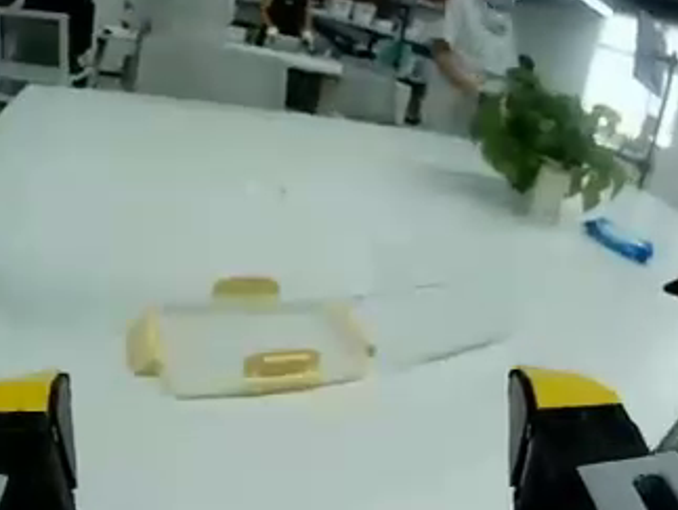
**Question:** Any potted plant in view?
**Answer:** Yep

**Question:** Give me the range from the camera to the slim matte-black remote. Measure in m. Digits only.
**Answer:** Can't see any slim matte-black remote

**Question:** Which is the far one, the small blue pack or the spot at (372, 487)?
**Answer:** small blue pack

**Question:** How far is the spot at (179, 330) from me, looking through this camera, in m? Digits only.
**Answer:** 0.354

